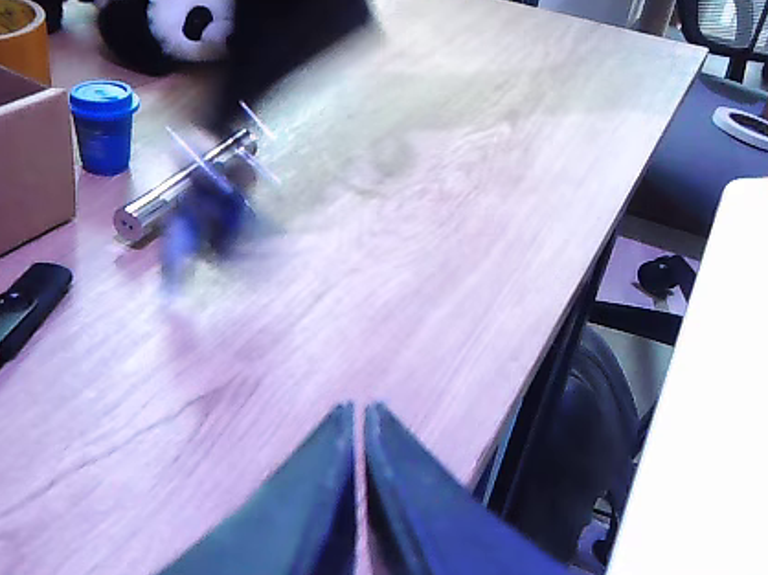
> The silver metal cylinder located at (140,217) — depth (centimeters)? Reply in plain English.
From where the picture was taken, the silver metal cylinder located at (140,217) is about 38.2 centimeters away.
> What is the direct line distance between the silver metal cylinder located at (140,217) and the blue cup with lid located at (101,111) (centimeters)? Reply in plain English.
From the silver metal cylinder located at (140,217) to the blue cup with lid located at (101,111) it is 7.3 centimeters.
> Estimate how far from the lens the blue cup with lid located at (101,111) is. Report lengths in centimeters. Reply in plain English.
The image puts the blue cup with lid located at (101,111) at a depth of 42.0 centimeters.
